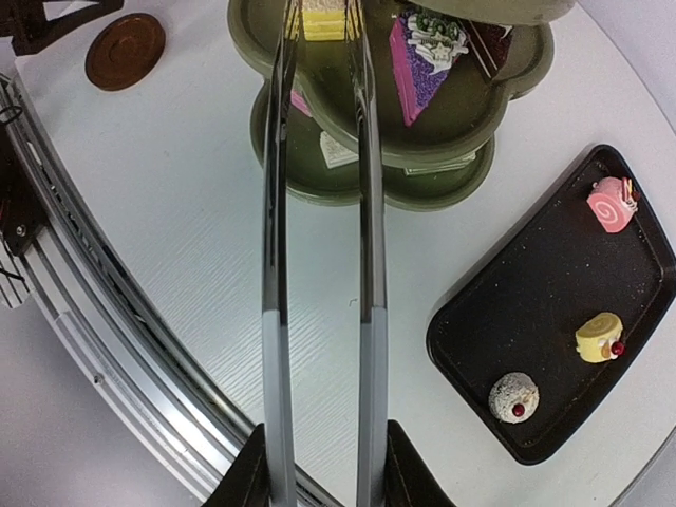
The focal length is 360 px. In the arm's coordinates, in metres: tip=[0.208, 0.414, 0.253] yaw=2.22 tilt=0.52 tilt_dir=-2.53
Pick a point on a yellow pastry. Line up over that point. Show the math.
Yellow pastry: at (599, 345)
Spot straight below the gripper: (324, 323)
Gap right in the picture ~ 0.294 m
Gap up in the picture ~ -0.039 m
Picture right, in the arm's axes = (cos(yaw), sin(yaw)) = (cos(2.22), sin(2.22)) = (-0.605, 0.797)
Picture up, in the arm's axes = (-sin(yaw), cos(yaw)) = (-0.797, -0.605)
Move = gap right * picture right + gap up * picture up = 0.294 * (-0.605, 0.797) + (-0.039) * (-0.797, -0.605) = (-0.147, 0.258) m
Target = tip + move = (0.208, 0.414) + (-0.147, 0.258) = (0.061, 0.672) m
Length of the move = sqrt((-0.147)**2 + 0.258**2) = 0.297 m
Lined up before the move (within 0.02 m)? 0.297 >= 0.02, so no
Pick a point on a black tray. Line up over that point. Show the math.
Black tray: at (564, 271)
Spot straight below the gripper: (324, 323)
Gap right in the picture ~ 0.272 m
Gap up in the picture ~ 0.042 m
Picture right, in the arm's axes = (cos(yaw), sin(yaw)) = (cos(2.22), sin(2.22)) = (-0.605, 0.797)
Picture up, in the arm's axes = (-sin(yaw), cos(yaw)) = (-0.797, -0.605)
Move = gap right * picture right + gap up * picture up = 0.272 * (-0.605, 0.797) + 0.042 * (-0.797, -0.605) = (-0.198, 0.191) m
Target = tip + move = (0.208, 0.414) + (-0.198, 0.191) = (0.010, 0.605) m
Length of the move = sqrt((-0.198)**2 + 0.191**2) = 0.275 m
Lined up before the move (within 0.02 m)? 0.275 >= 0.02, so no
